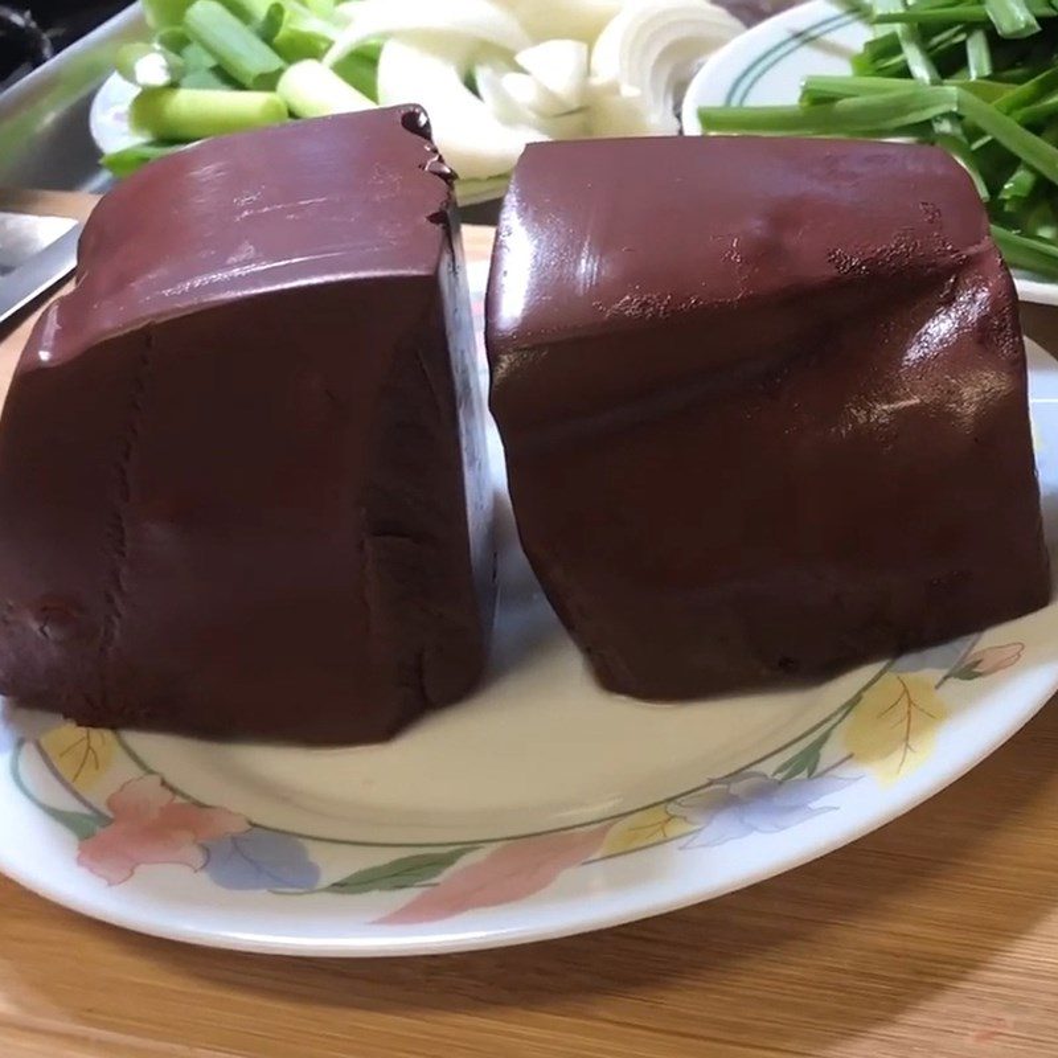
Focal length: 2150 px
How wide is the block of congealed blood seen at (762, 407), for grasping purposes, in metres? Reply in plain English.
For the block of congealed blood seen at (762, 407), the width is 0.086 m.
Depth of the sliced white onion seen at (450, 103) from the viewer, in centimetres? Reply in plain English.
The depth of the sliced white onion seen at (450, 103) is 51.1 cm.
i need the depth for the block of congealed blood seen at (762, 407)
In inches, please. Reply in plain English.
In this image, the depth of the block of congealed blood seen at (762, 407) is roughly 12.8 in.
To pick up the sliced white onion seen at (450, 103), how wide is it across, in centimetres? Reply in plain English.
The span of the sliced white onion seen at (450, 103) from edge to edge is 2.0 cm.
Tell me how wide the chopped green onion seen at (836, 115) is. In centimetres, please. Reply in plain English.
A gripper closing on the chopped green onion seen at (836, 115) needs an opening of about 0.7 cm.
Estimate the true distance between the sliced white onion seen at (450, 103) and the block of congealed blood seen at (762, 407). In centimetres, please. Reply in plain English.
The estimated distance from the block of congealed blood seen at (762, 407) to the sliced white onion seen at (450, 103) is 20.9 cm.
